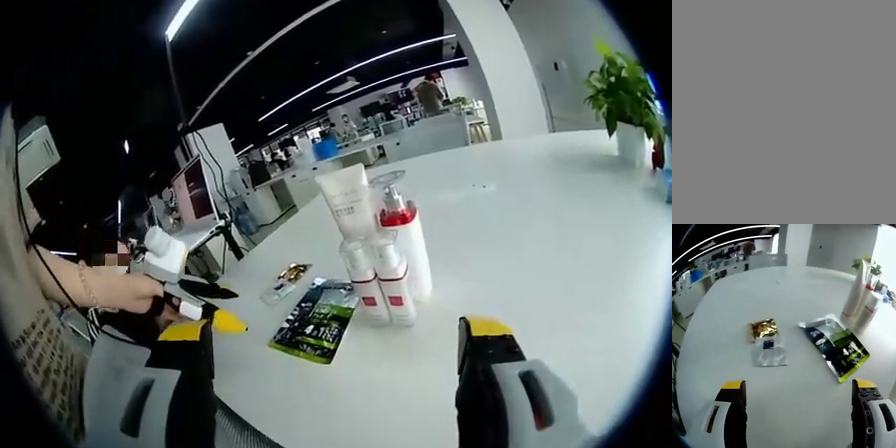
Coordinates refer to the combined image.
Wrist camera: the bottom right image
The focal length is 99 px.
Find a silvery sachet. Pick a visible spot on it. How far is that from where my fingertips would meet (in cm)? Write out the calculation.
Where the fingertips would meet: pixel (794, 377), depth ~ 12.4 cm
Silvery sachet: pixel (769, 354), depth ~ 17.9 cm
Ahead = object depth - fingertip depth = 17.9 - 12.4 = 5.5 cm
Right of the fingertips ~ -4.6 cm
Down from the fingertips ~ -2.3 cm
Total distance = sqrt(ahead**2 + right**2 + down**2) = sqrt(5.5**2 + (-4.6)**2 + (-2.3)**2) = 7.5 cm
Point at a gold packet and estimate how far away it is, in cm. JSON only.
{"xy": [764, 329], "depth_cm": 21.7}
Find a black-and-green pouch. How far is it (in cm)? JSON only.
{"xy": [838, 346], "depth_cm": 19.9}
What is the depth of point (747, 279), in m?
0.476
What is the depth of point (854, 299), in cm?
19.3
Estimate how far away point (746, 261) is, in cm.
137.0
